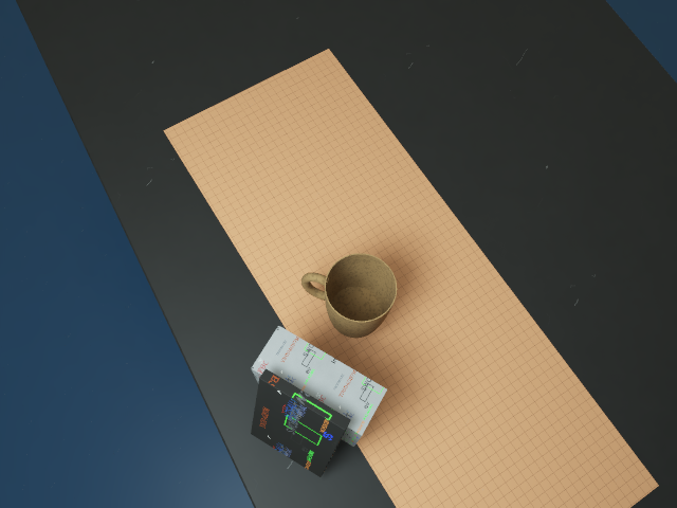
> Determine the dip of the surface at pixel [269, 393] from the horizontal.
75°.
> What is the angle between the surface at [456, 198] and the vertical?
90°.
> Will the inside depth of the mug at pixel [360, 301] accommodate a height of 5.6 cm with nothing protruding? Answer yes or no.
Yes.
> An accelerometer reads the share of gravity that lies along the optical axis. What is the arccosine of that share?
21°.
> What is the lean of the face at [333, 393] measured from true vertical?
90°.
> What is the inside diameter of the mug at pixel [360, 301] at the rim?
7.2 cm.
